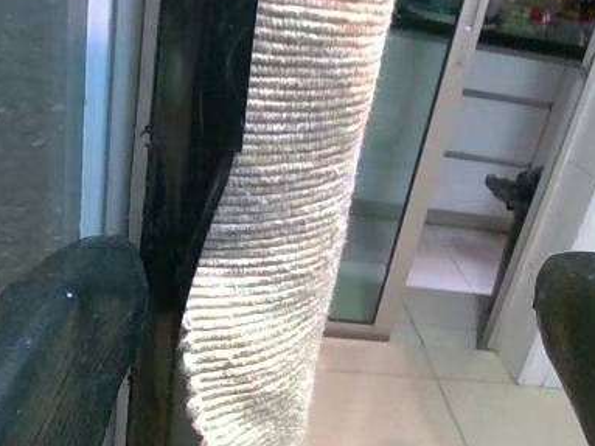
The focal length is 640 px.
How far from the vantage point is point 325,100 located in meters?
0.09

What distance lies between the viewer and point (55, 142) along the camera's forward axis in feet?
0.30

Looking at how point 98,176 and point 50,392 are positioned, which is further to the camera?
point 98,176

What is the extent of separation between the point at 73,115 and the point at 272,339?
0.151 ft

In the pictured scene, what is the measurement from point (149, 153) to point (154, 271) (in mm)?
18

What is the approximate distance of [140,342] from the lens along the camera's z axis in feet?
0.33

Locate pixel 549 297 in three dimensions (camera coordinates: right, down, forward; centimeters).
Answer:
(3.9, 1.2, 10.0)

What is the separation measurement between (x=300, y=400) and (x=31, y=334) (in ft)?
0.19

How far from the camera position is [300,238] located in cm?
9.8

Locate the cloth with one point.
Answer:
[291,139]

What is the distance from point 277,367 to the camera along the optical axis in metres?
0.10

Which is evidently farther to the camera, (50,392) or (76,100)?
(76,100)

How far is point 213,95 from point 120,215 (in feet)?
0.09

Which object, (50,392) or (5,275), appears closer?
(50,392)

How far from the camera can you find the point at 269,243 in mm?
95

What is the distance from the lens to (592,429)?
87mm

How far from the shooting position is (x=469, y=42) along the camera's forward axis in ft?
3.71

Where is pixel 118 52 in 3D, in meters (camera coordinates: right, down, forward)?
(-0.025, -0.024, 0.088)
